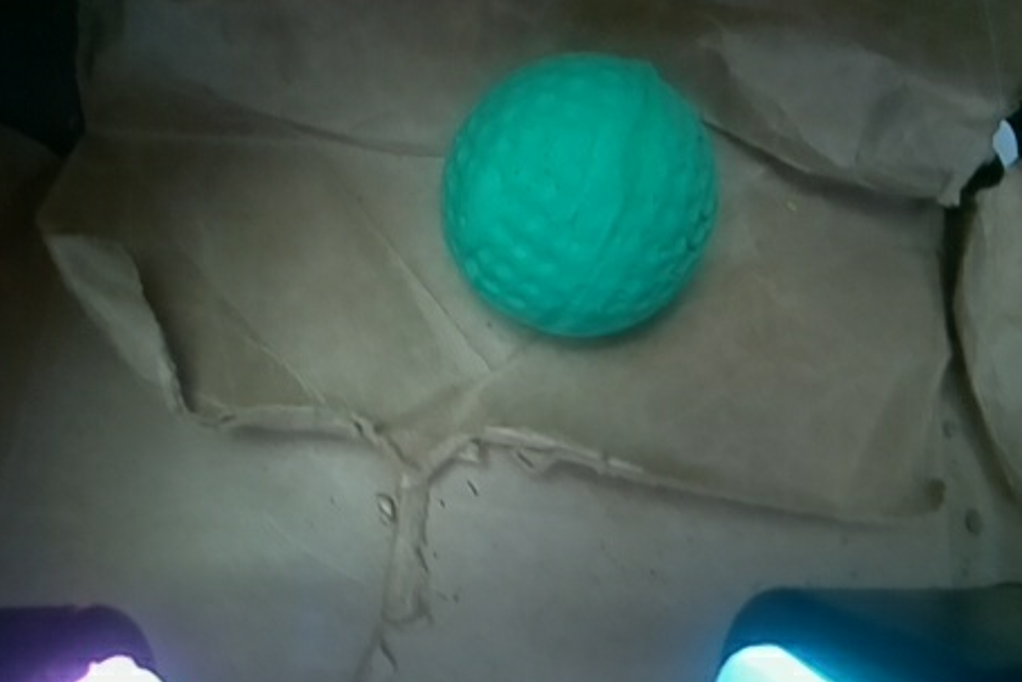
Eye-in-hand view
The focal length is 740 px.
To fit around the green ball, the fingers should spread 38 millimetres.
